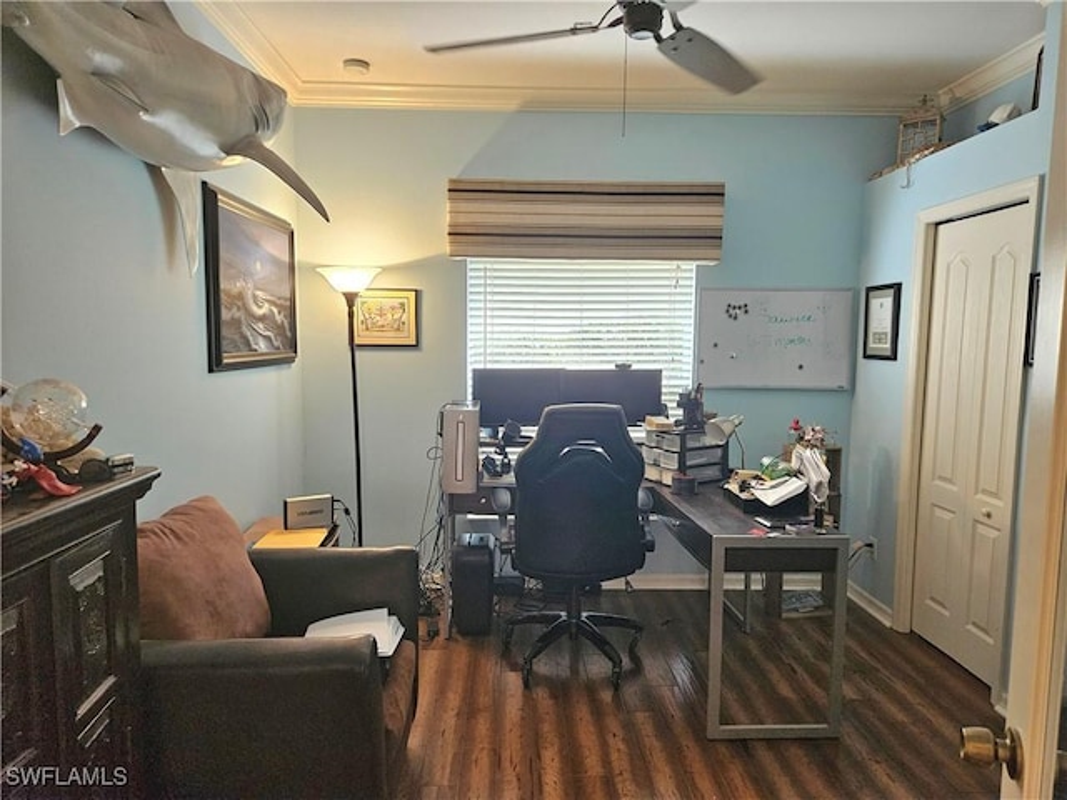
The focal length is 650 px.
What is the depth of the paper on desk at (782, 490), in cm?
254.9
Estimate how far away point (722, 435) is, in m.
3.09
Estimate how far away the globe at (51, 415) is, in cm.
122.9
